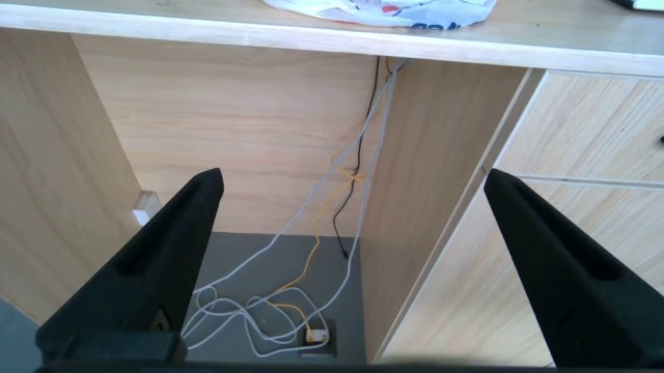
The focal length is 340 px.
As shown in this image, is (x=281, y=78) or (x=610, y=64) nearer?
(x=610, y=64)

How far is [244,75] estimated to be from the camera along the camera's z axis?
2.412 feet

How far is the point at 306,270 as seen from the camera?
1.101 meters

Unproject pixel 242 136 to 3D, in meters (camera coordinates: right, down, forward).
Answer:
(-0.224, -0.137, 0.861)

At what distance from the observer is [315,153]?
899 millimetres

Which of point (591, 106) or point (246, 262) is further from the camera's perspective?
point (246, 262)

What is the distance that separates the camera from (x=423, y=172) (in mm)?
552

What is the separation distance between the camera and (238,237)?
1.167 metres

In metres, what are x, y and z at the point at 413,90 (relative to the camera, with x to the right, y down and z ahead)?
(0.142, -0.177, 0.608)

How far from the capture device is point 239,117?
81.7cm

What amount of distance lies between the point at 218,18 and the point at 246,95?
0.529 meters

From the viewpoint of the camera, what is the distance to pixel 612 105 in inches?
12.56

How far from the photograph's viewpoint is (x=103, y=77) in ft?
2.447

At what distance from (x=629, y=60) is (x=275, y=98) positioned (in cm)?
62.5

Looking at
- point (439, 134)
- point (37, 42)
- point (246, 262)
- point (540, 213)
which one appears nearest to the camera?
point (540, 213)

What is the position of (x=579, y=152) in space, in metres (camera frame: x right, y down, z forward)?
(0.258, -0.040, 0.361)

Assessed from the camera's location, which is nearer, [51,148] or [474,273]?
[474,273]

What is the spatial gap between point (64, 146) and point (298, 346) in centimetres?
73.8

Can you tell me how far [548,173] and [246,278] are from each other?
910 millimetres

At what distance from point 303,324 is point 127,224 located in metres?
0.556

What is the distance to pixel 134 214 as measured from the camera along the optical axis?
951 mm

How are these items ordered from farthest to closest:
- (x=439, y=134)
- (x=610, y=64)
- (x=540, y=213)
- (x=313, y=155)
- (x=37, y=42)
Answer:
(x=313, y=155), (x=37, y=42), (x=439, y=134), (x=610, y=64), (x=540, y=213)

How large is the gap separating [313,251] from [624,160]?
2.918 ft
